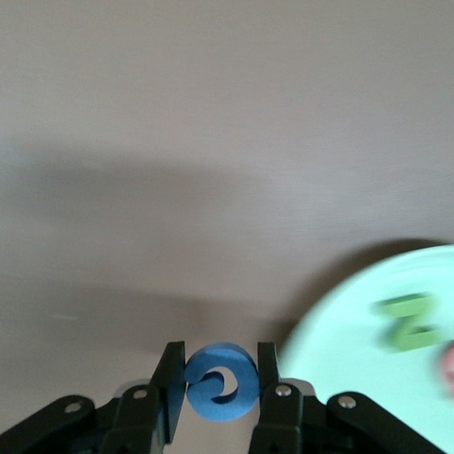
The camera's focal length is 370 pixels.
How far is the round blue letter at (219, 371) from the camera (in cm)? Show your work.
True span ~ 3.0 cm
Edge pixels: (214, 344), (229, 419)
Span in pixels = sqrt((229 - 214)**2 + (419 - 344)**2) = 76 px
Distance from the camera = focal length * true span / span in pixels = 370 * 3.0 / 76 = 14.6 cm
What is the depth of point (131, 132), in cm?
20.0
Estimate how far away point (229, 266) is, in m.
0.209
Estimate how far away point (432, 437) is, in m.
0.222
